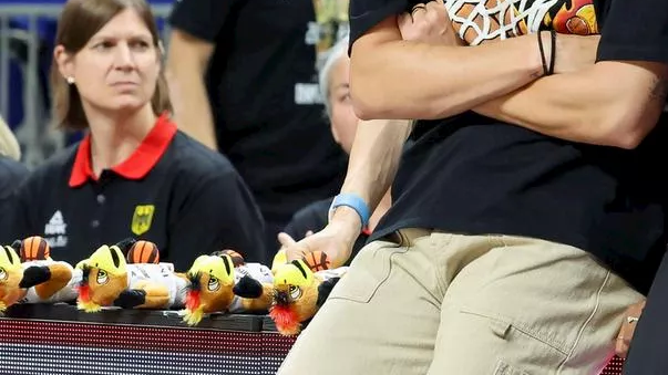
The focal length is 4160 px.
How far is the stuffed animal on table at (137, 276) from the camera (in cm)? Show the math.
Endpoints: (76, 287), (185, 283)
Real span ≈ 15.9 cm
Apparent span = √((185 − 76)² + (287 − 283)²) = 109 px
Depth = focal length × real span / apparent span = 4160 × 15.9 / 109 = 606.8 cm
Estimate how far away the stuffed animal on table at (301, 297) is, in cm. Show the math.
Endpoints: (271, 269), (346, 269)
Real span ≈ 10.6 cm
Apparent span = 346 − 271 = 75 px
Depth = focal length × real span / apparent span = 4160 × 10.6 / 75 = 587.9 cm
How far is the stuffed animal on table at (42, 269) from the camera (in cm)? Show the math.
Endpoints: (41, 237), (41, 302)
Real span ≈ 9.7 cm
Apparent span = 302 − 237 = 65 px
Depth = focal length × real span / apparent span = 4160 × 9.7 / 65 = 620.8 cm
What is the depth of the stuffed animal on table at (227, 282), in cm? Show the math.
Endpoints: (185, 290), (273, 290)
Real span ≈ 12.6 cm
Apparent span = 273 − 185 = 88 px
Depth = focal length × real span / apparent span = 4160 × 12.6 / 88 = 595.6 cm
